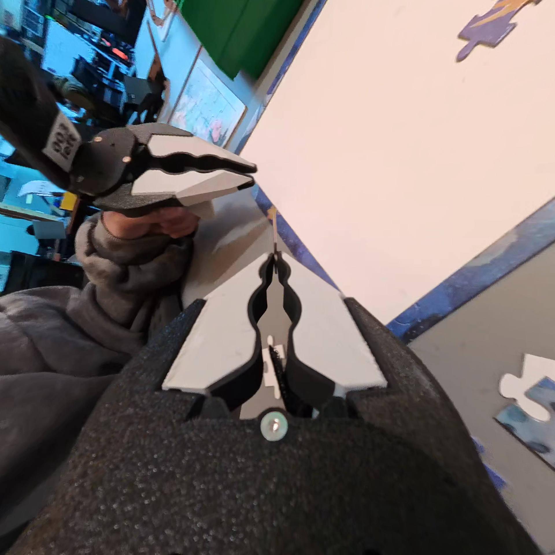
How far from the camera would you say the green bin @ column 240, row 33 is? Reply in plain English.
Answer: Roughly 257 millimetres.
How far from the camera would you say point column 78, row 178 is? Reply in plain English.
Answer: Roughly 202 millimetres.
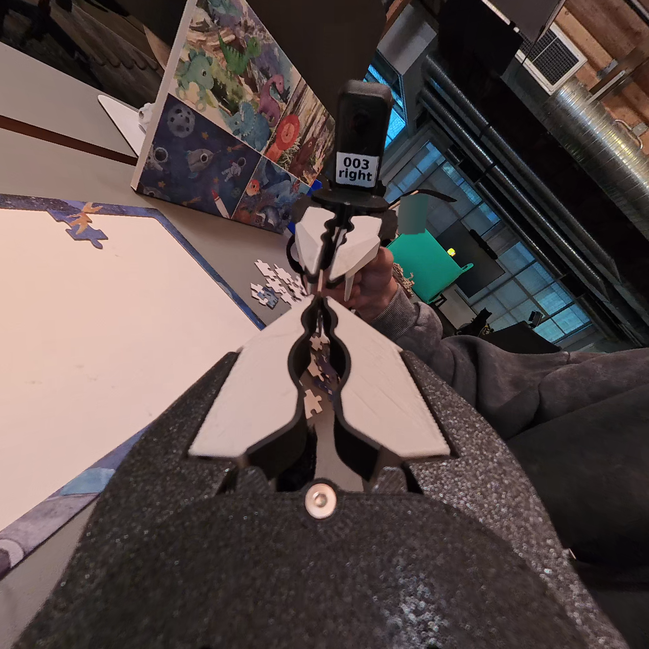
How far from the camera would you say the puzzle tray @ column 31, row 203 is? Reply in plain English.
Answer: Roughly 213 millimetres.
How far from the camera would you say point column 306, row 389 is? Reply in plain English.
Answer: Roughly 308 millimetres.
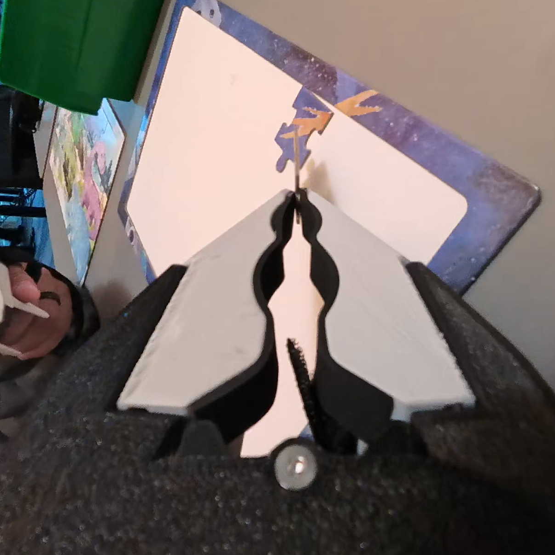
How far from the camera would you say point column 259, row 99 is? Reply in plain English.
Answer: Roughly 198 millimetres.
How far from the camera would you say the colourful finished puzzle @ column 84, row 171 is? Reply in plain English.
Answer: Roughly 468 millimetres.
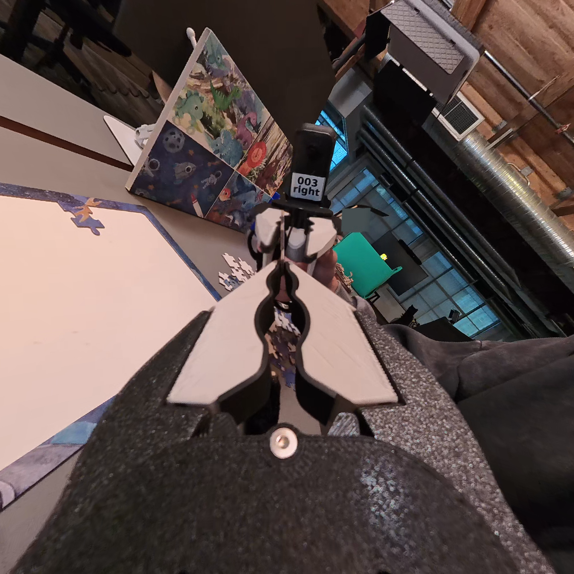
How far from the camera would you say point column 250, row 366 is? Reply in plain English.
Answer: Roughly 72 millimetres.
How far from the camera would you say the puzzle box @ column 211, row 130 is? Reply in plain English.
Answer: Roughly 359 millimetres.
